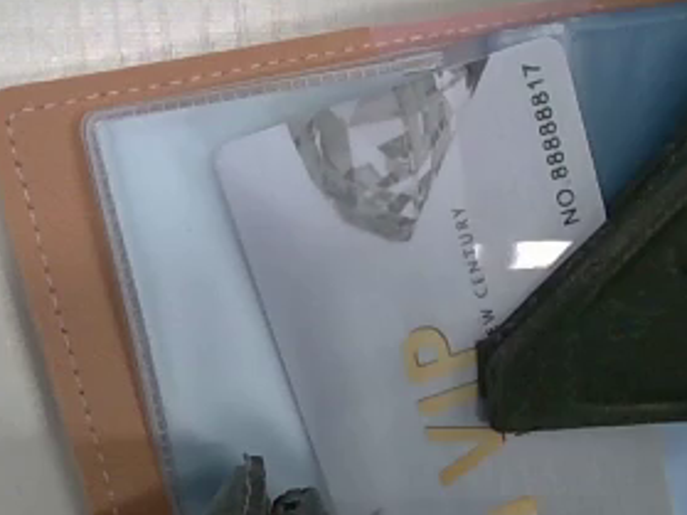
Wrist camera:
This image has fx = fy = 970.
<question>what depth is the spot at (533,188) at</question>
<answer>Around 15.1 cm.</answer>
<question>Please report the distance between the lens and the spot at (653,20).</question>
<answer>I'd say 16.3 cm.</answer>
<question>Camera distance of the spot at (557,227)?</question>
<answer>Somewhere near 15.2 cm.</answer>
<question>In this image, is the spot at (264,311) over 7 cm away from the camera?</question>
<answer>Yes</answer>
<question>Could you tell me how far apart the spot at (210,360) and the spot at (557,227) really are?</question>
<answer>That's roughly 5.7 cm.</answer>
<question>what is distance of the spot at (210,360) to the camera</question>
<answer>It's about 14.2 cm away.</answer>
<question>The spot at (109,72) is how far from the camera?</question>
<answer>Estimated at 14.1 cm.</answer>
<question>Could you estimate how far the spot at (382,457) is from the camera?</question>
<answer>Roughly 14.9 cm from the viewpoint.</answer>
